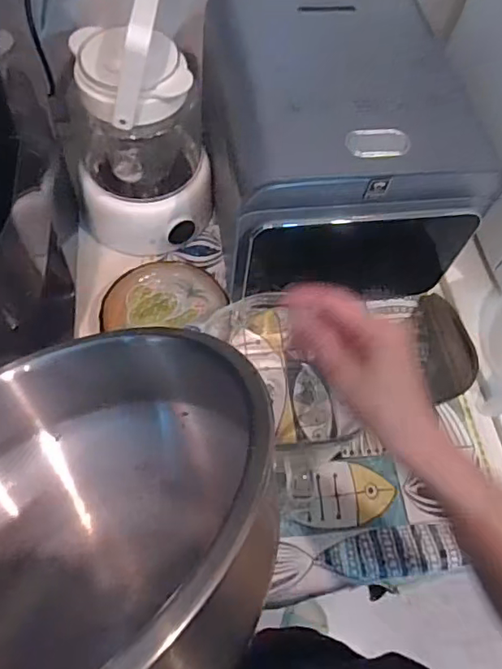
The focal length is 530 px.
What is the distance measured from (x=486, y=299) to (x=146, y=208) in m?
0.427

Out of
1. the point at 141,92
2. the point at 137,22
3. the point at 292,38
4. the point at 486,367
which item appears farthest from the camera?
the point at 486,367

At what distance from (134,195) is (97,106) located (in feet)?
0.379

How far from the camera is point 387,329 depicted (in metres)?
0.336

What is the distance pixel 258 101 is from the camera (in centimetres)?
50.9

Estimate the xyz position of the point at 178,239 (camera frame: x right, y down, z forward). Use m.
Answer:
(-0.089, -0.117, 0.647)

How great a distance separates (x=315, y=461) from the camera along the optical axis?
1.881 ft

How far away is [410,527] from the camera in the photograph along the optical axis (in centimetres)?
54.4

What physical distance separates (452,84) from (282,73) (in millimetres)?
185

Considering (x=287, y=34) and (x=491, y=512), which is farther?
(x=287, y=34)

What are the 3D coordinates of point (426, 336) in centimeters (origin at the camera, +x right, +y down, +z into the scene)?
(21.1, 0.2, 65.3)

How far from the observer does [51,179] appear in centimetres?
62.4

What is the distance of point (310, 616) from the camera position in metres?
1.210

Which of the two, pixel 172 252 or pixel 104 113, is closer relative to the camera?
pixel 104 113

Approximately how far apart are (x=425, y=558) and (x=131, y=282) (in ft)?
1.404

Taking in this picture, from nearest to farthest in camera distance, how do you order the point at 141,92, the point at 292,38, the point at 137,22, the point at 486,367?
1. the point at 137,22
2. the point at 141,92
3. the point at 292,38
4. the point at 486,367

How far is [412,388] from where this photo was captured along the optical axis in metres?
0.343

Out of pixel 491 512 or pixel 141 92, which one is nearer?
pixel 491 512

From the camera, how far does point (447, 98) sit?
0.541 meters

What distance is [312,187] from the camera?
0.493 metres

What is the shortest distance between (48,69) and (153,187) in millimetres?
216

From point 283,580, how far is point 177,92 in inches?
18.66

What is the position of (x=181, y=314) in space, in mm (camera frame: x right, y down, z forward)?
(-81, -23, 619)
